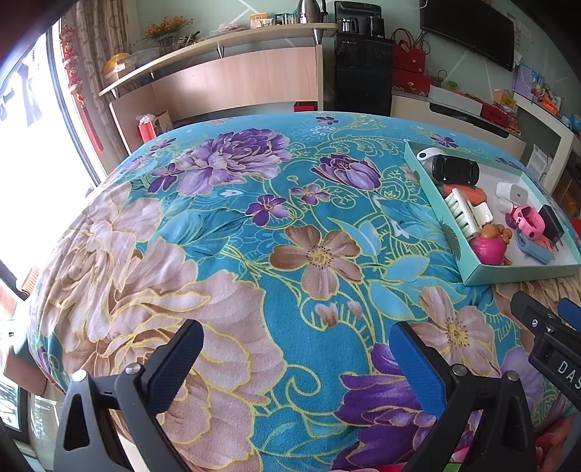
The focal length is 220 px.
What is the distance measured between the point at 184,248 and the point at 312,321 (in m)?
0.139

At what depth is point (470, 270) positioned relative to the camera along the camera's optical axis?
0.143 m

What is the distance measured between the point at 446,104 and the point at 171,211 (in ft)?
5.323

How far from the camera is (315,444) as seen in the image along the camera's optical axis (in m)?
0.096

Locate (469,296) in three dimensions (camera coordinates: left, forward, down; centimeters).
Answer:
(-15.0, 14.6, 3.4)

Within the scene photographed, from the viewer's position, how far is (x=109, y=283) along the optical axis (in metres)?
0.177

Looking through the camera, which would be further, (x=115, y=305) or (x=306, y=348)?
(x=115, y=305)

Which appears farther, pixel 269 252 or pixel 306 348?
pixel 269 252

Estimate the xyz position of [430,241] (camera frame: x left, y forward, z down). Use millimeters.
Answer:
(-129, 183, -14)

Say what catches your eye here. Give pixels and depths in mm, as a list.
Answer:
- flowery cloth (224, 232): 206 mm

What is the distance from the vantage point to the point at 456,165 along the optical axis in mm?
194

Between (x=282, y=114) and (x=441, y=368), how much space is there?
1.645ft

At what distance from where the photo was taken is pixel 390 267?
0.170 meters

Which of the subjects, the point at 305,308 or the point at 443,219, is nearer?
the point at 305,308

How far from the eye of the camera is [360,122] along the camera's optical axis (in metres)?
0.361

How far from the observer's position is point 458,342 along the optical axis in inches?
4.89

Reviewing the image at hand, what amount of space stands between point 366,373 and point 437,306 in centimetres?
7.7

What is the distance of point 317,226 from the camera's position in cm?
20.4
